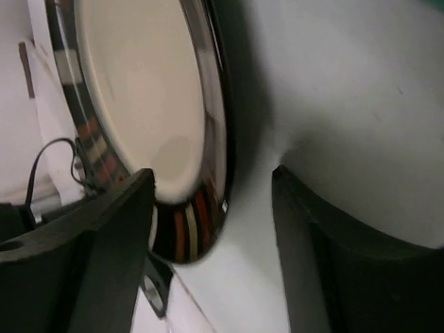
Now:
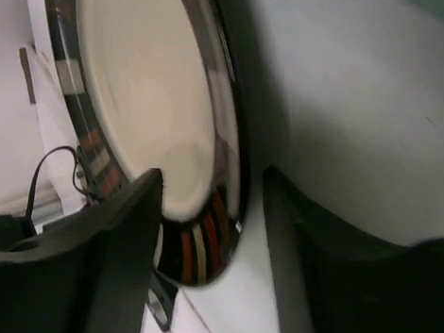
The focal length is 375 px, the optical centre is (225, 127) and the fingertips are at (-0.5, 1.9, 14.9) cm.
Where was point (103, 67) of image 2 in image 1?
[100, 58]
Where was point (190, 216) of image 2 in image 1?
[183, 198]
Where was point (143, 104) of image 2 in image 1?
[138, 91]
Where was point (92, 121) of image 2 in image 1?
[89, 110]
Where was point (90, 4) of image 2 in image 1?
out of view
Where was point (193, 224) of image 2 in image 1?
[185, 204]
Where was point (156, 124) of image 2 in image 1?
[151, 110]
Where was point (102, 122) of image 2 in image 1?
[99, 111]
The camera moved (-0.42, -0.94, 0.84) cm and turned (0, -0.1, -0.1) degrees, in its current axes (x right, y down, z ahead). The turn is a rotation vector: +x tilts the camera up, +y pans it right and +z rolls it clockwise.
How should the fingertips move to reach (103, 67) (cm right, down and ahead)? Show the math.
Match in image 1: (100, 58)
Lens distortion: small
Without the rotation = (100, 58) rotated by (0, 0.1, 0.1) degrees = (101, 58)
Shift in y = 58 − 67 = -9 px, too small to triangulate
Depth by eye ≈ 25.1 cm
Right of the camera = (x − centre x) × depth / focal length = (103 − 225) × 25.1 / 375 = -8.2 cm
Down from the camera = (y − centre y) × depth / focal length = (67 − 127) × 25.1 / 375 = -4.0 cm
Offset = (right, down, depth) − fingertips = (-8.2, -4.0, 25.1) − (-0.5, 1.9, 14.9) = (-7.7, -5.9, 10.2) cm
Would closing now pinch that exact spot? no
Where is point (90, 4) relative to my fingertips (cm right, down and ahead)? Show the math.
Match in image 1: out of view, so can't triangulate
Depth by eye ≈ 23.4 cm
Right of the camera = (x − centre x) × depth / focal length = (90 − 225) × 23.4 / 375 = -8.4 cm
Down from the camera = (y − centre y) × depth / focal length = (4 − 127) × 23.4 / 375 = -7.7 cm
Offset = (right, down, depth) − fingertips = (-8.4, -7.7, 23.4) − (-0.5, 1.9, 14.9) = (-7.9, -9.6, 8.5) cm
Would closing now pinch that exact spot? no
